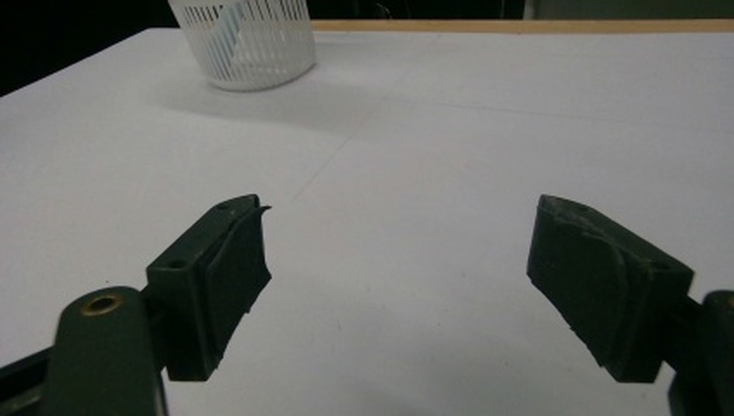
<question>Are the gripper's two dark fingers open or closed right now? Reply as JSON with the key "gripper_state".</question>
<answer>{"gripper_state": "open"}</answer>
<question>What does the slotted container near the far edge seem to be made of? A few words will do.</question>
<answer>White plastic</answer>
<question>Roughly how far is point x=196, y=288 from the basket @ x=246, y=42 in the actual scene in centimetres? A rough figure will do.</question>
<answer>32 centimeters</answer>
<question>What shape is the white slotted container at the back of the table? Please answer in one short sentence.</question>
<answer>It is round, with sides that narrow towards the bottom.</answer>
